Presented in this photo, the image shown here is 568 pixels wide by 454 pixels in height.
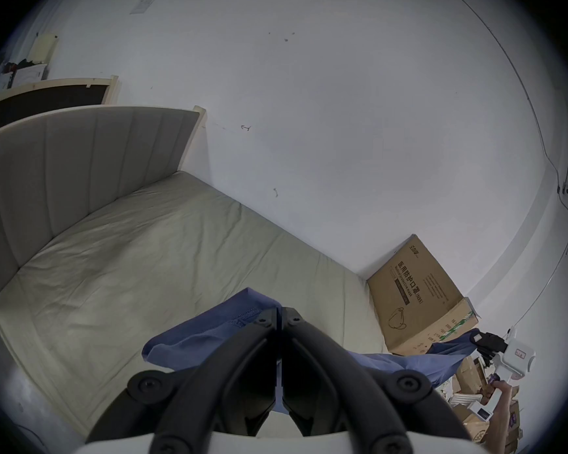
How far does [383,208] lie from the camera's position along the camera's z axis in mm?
1028

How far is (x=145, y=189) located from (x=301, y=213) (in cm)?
83.6

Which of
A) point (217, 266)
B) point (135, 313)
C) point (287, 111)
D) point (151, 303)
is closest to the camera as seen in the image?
point (135, 313)

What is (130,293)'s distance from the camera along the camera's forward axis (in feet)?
1.153

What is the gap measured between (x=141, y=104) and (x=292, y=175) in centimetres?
111.3

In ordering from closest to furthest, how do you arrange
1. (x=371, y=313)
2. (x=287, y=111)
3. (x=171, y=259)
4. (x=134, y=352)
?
(x=134, y=352), (x=171, y=259), (x=287, y=111), (x=371, y=313)

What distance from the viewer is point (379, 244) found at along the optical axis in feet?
3.752

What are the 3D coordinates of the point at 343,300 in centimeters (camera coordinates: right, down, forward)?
(31.6, 38.5, 89.8)

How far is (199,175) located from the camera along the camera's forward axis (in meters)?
1.016

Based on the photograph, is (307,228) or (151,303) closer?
(151,303)

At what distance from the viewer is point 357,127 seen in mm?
839

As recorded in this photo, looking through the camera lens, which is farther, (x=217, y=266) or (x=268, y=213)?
(x=268, y=213)

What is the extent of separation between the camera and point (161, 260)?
487 millimetres

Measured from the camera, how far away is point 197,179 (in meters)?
0.988

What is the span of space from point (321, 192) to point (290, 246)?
0.346m

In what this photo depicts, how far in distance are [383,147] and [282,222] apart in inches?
28.88

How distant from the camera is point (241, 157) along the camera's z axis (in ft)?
3.152

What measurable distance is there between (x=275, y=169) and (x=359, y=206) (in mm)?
525

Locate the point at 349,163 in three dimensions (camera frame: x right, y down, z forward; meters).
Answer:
(0.352, -0.345, 0.931)

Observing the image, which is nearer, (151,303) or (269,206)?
(151,303)

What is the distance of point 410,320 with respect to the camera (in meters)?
0.772

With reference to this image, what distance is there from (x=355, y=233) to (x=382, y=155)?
0.502m

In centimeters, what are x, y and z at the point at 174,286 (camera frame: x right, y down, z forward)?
(-31.3, 16.9, 45.4)
